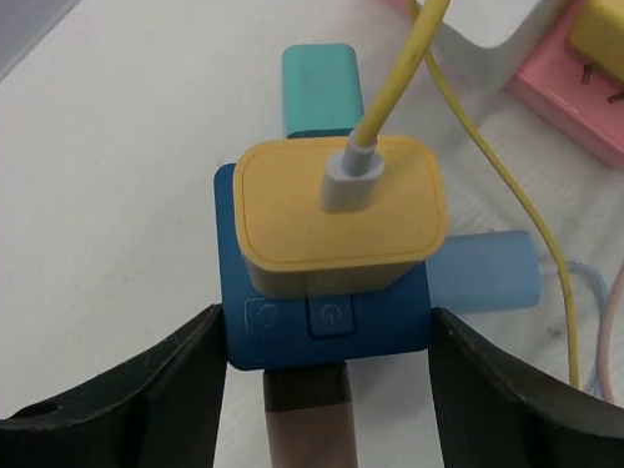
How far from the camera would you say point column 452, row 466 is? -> approximately 0.112 m
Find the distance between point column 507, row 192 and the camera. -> approximately 0.200 m
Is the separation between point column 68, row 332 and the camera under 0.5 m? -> yes
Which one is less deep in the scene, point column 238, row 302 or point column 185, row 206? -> point column 238, row 302
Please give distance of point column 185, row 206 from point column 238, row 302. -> approximately 0.108 m
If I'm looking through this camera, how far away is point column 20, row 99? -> approximately 0.259 m
